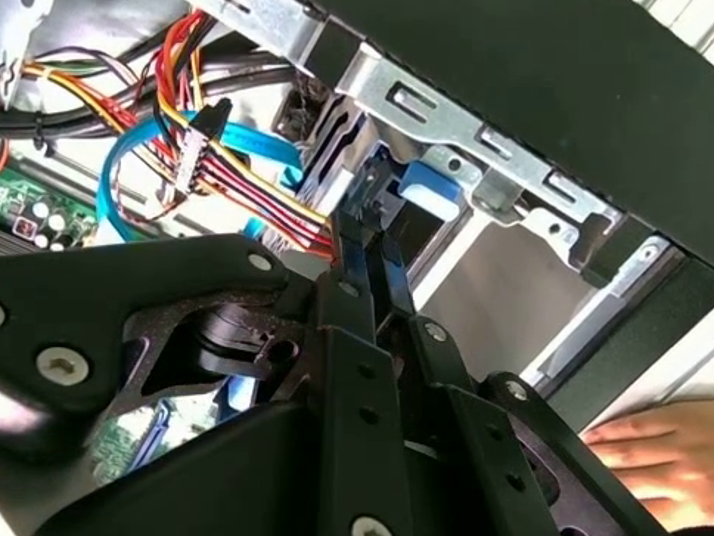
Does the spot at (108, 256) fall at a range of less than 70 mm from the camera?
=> No
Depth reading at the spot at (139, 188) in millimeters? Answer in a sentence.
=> It's 307 mm away.
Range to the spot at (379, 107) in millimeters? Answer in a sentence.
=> I'd say 141 mm.
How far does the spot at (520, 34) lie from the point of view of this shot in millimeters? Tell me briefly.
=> About 132 mm from the camera.
